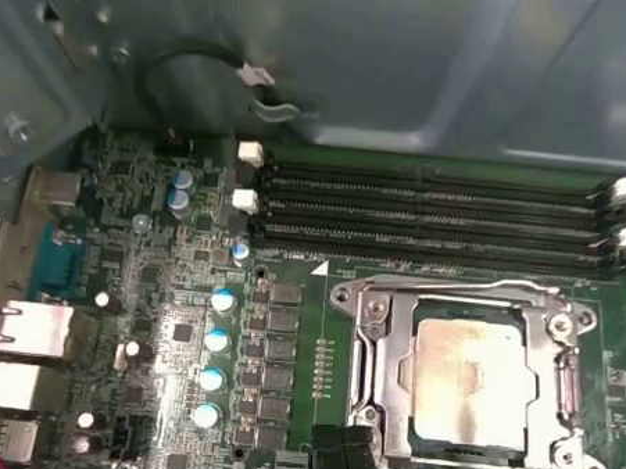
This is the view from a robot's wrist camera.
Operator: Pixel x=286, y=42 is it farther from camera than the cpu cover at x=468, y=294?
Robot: No
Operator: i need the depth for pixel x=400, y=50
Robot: 177 mm
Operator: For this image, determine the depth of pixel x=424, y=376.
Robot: 197 mm
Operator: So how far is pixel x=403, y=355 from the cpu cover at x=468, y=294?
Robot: 36 mm
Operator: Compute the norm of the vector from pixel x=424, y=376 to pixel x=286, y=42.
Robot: 124 mm
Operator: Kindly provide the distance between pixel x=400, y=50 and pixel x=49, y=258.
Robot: 146 mm
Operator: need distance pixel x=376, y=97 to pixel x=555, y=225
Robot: 89 mm
